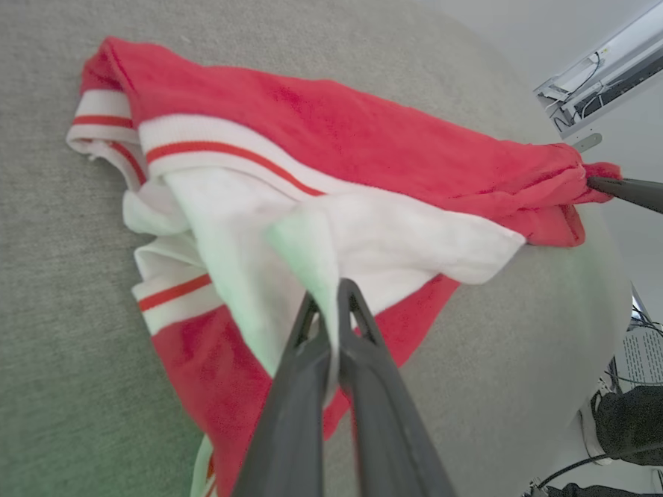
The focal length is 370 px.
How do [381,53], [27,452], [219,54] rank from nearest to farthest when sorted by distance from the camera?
[27,452] → [219,54] → [381,53]

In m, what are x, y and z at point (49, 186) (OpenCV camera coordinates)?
(-0.103, -0.022, 0.133)

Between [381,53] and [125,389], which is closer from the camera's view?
[125,389]

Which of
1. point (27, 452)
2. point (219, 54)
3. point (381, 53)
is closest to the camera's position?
point (27, 452)

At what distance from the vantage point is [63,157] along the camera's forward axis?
139 millimetres

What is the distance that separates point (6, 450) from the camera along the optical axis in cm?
10.5

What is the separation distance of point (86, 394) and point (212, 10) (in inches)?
8.22

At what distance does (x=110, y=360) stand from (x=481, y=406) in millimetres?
213

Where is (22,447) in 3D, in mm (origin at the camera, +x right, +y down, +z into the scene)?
(-90, 58, 107)

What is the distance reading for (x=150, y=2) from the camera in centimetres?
19.0

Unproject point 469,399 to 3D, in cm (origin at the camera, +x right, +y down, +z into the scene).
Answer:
(8.7, 9.5, 23.5)

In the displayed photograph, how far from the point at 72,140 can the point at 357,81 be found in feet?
0.629

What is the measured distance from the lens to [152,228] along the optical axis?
0.450ft

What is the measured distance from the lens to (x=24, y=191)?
0.421ft

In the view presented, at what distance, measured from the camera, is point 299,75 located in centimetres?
23.2

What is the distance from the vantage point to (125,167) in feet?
0.472

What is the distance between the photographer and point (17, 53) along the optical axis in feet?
0.475

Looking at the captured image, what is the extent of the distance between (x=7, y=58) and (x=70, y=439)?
0.484ft

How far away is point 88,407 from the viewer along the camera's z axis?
0.118 metres

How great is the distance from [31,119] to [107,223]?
5.1 cm

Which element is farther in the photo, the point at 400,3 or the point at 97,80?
the point at 400,3

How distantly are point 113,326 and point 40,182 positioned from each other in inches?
2.33

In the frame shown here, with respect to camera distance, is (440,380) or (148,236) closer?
(148,236)
